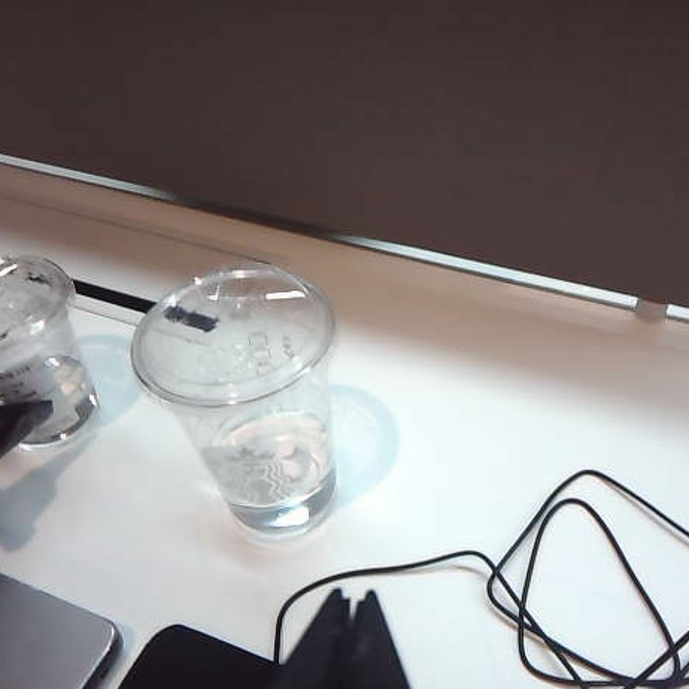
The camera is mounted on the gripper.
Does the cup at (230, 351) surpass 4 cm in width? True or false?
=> true
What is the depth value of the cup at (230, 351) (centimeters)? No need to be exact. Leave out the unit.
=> 32
